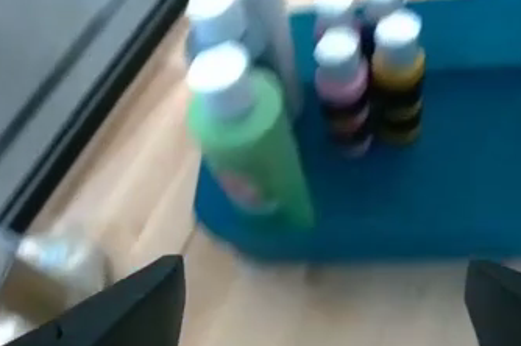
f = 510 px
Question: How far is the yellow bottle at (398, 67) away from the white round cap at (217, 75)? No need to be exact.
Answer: roughly 14 cm

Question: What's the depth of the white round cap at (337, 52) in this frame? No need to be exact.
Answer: roughly 30 cm

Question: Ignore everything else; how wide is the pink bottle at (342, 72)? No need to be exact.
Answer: roughly 3 cm

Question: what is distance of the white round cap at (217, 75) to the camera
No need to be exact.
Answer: roughly 22 cm

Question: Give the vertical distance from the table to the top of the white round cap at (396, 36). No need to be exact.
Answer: roughly 10 cm

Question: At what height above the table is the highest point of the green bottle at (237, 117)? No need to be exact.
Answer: roughly 16 cm

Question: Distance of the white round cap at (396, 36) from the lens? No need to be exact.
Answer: roughly 30 cm

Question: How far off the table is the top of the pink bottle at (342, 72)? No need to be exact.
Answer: roughly 10 cm

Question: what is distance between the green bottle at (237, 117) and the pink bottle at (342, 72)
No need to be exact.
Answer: roughly 10 cm

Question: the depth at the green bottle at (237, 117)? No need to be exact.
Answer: roughly 24 cm

